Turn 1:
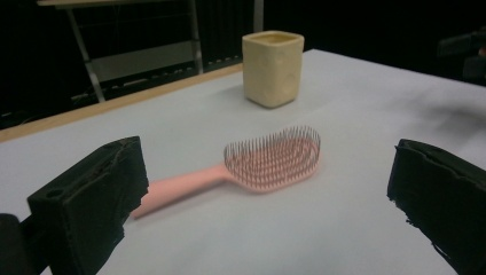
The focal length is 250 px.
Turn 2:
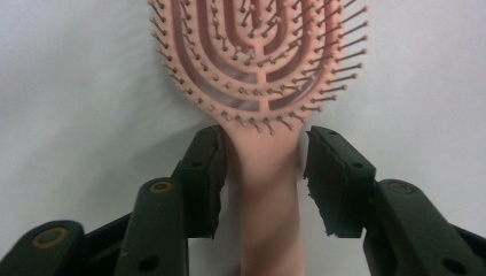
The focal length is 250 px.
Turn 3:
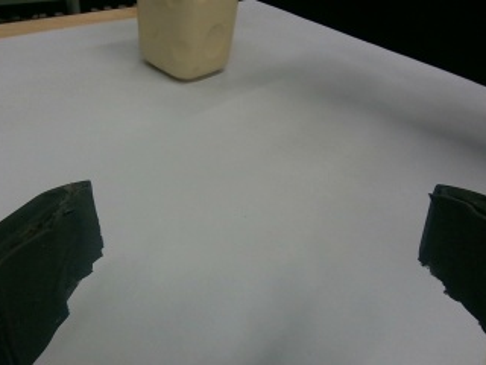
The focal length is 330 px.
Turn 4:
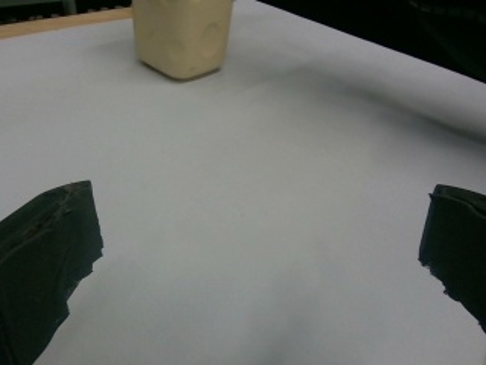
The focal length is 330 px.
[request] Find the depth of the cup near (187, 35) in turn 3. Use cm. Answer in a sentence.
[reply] The camera sees the cup near (187, 35) in turn 3 at a depth of 31.1 cm.
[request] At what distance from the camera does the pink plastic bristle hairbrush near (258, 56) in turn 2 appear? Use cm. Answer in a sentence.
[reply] The pink plastic bristle hairbrush near (258, 56) in turn 2 sits 8.4 cm from the camera.
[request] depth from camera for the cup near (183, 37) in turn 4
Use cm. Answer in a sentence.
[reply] From the lens, the cup near (183, 37) in turn 4 is about 31.2 cm away.
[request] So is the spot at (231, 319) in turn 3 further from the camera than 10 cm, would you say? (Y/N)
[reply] Y
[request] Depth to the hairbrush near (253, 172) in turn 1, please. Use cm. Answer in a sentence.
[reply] Looking through the camera, the hairbrush near (253, 172) in turn 1 is about 27.9 cm away.
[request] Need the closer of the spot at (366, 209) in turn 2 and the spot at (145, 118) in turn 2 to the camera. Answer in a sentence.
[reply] Measured from the camera, the closer of the spot at (366, 209) in turn 2 and the spot at (145, 118) in turn 2 is the spot at (366, 209) in turn 2.
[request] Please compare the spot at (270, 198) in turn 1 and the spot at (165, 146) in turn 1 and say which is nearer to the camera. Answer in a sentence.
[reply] When the spot at (270, 198) in turn 1 and the spot at (165, 146) in turn 1 are compared by distance to the camera, the closer is the spot at (270, 198) in turn 1.
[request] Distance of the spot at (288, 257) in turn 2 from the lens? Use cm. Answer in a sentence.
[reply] The spot at (288, 257) in turn 2 appears at a camera distance of 9.9 cm.
